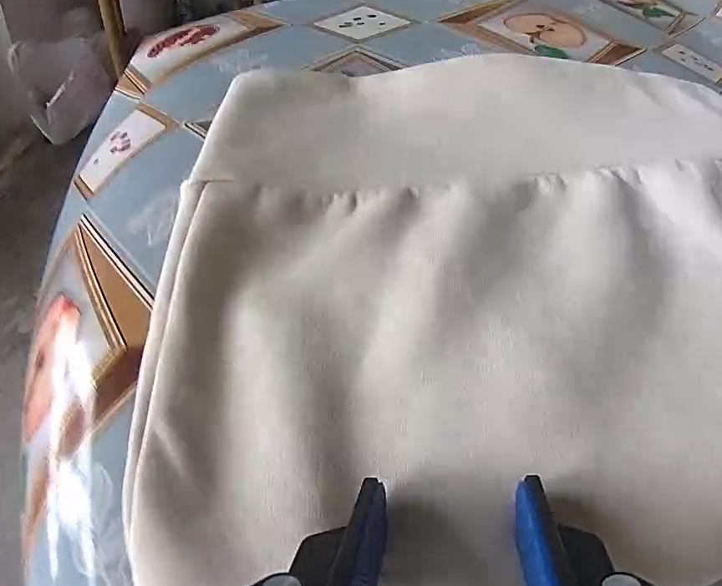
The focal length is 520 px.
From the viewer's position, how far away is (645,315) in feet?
0.48

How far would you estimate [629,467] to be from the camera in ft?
0.39

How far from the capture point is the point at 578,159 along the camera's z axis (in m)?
0.20

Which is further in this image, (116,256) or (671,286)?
(116,256)

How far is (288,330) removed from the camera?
0.15 metres

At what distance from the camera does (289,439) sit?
13.3cm

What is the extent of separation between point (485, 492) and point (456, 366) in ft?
0.12

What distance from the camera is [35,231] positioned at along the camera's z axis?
95.7 cm

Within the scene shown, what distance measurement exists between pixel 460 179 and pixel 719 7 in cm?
56.7

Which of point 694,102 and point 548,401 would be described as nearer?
point 548,401

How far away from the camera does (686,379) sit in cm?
13.2

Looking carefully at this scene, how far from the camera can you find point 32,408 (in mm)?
193

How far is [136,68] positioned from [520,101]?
1.023 feet

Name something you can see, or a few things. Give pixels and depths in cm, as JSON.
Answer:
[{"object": "bench", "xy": [364, 36], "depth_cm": 35.1}]

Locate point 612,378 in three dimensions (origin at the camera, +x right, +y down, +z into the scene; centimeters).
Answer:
(7.2, 2.4, 13.4)

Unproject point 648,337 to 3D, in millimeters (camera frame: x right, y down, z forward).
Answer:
(88, 12, 141)

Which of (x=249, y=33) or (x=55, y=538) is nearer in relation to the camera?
(x=55, y=538)

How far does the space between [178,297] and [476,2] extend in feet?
1.28
